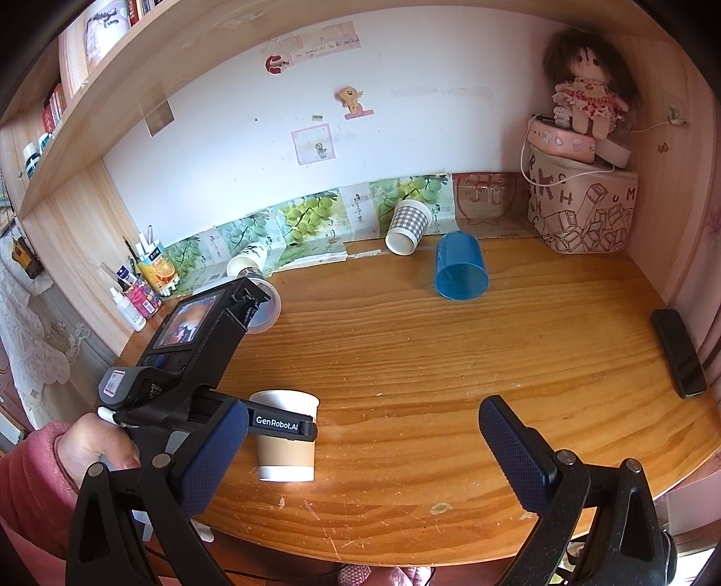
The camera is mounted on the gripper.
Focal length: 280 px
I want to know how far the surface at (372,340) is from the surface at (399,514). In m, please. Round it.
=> 0.21 metres
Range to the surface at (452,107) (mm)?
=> 357 millimetres
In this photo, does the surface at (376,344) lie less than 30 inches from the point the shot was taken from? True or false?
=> true
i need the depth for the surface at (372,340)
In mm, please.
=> 354 millimetres
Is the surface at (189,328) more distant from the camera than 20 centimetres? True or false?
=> false
